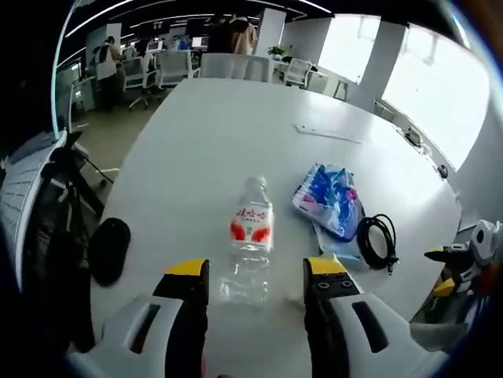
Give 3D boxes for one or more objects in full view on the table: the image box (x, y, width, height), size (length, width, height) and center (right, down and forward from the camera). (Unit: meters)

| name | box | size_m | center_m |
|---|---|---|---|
| blue tissue pack | [292, 163, 73, 79] | [0.143, 0.137, 0.055] | [0.149, 0.017, 0.259] |

